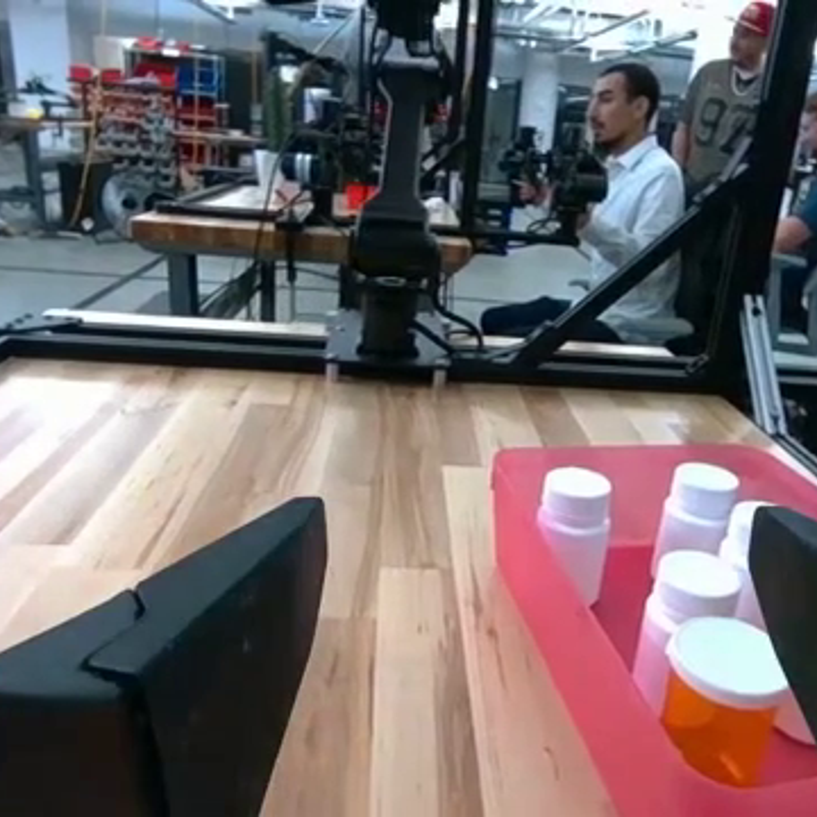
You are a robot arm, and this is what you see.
Projected onto the approach axis, the distance from the fingertips to the white bottle at [697, 586] comes to 17.7 centimeters.
The left/right gap between the gripper fingers and the white-capped bottle at [702, 484] measures 10.7 centimeters to the right.
Along where the gripper points, the separation between its tips and the white-capped bottle at [702, 484] is 26.5 centimeters.
Projected onto the approach axis, the distance from the fingertips to the orange-bodied bottle at [729, 681] comes to 12.3 centimeters.
For alignment with the orange-bodied bottle at [729, 681], the direction of travel is right.
For a straight-on approach to the white bottle at [697, 586], shift the end effector 8.2 centimeters to the right and 12.3 centimeters down.
In the wrist camera image, the vertical offset of the orange-bodied bottle at [729, 681] from the gripper's pointing line is 12.9 centimeters down.
